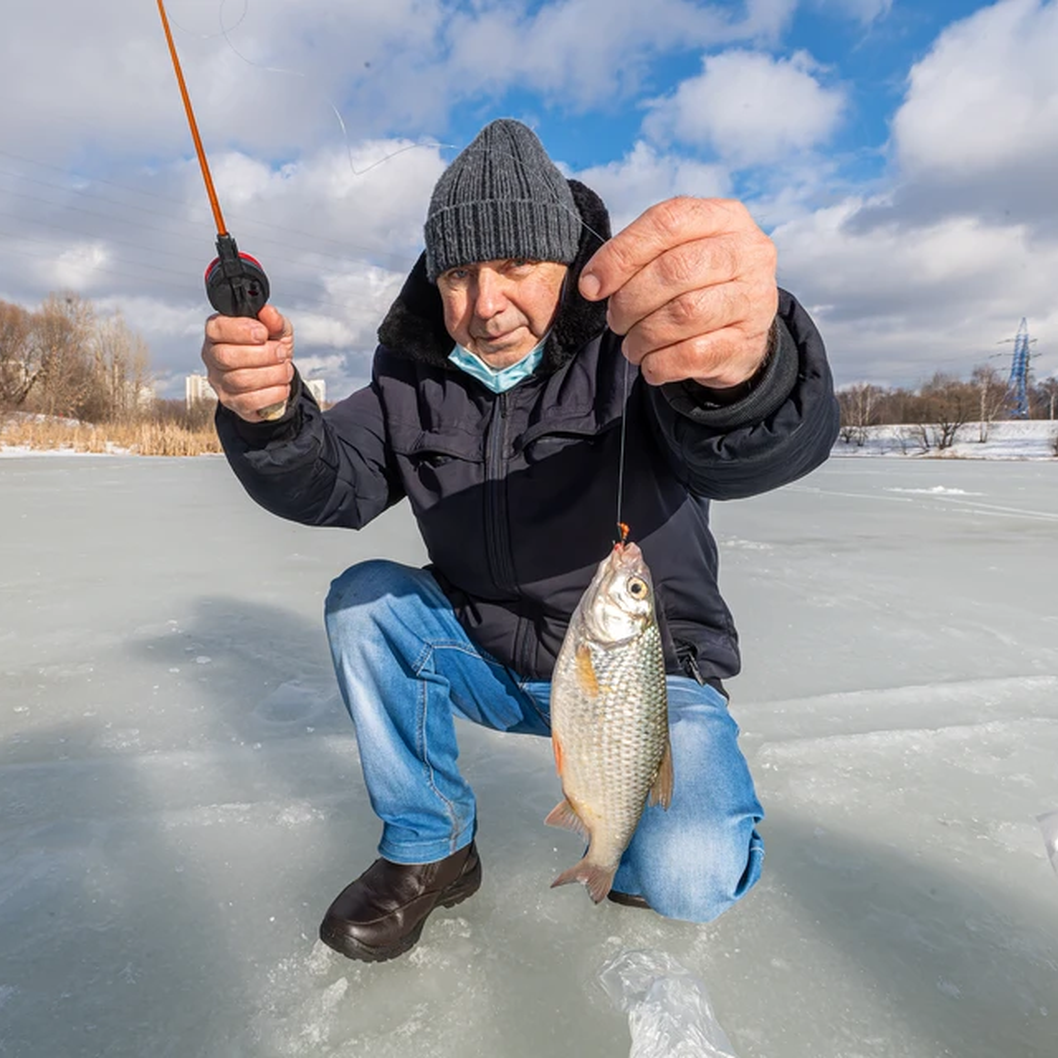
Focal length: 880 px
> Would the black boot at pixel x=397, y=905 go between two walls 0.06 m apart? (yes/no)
no
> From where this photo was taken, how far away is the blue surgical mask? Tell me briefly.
Somewhere near 1.40 m.
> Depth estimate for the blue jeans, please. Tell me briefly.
Looks like 1.38 m.
